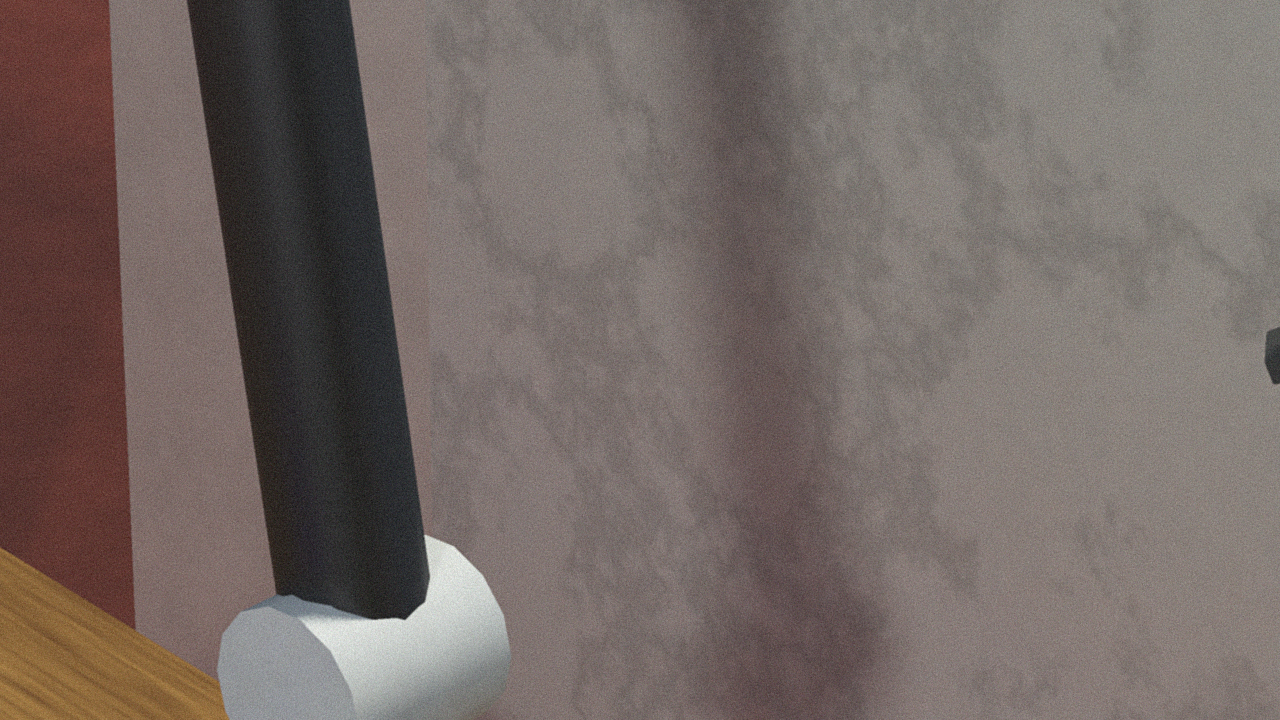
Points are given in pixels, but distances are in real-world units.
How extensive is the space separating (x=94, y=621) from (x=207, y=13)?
20.00 inches

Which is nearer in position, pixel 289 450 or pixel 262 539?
pixel 289 450

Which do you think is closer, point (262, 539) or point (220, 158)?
point (220, 158)

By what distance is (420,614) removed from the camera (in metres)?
1.339

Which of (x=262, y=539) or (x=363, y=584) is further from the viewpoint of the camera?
(x=262, y=539)

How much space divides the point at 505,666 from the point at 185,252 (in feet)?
4.495

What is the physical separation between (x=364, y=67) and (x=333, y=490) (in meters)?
1.226

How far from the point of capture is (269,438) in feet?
4.333

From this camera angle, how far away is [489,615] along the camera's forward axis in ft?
4.438

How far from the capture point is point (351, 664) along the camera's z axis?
4.329 feet

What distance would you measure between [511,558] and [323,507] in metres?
0.632

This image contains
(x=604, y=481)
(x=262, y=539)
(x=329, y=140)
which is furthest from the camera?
(x=262, y=539)

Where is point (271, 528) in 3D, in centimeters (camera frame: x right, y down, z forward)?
(-9.8, 4.5, 133.4)

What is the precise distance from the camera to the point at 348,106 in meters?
1.296

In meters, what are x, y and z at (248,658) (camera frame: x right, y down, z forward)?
(-0.104, 0.080, 1.341)

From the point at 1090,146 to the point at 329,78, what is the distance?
0.411 metres

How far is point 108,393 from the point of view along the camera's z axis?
12.040 ft

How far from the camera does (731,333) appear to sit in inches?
71.04

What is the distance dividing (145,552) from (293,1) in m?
1.570

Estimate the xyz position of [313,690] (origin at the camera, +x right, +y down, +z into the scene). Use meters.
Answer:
(-0.086, 0.087, 1.327)

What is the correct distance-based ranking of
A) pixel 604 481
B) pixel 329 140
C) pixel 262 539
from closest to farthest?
pixel 329 140 → pixel 604 481 → pixel 262 539

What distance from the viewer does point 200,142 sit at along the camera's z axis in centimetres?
266.5

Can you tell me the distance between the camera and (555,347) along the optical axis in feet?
6.198
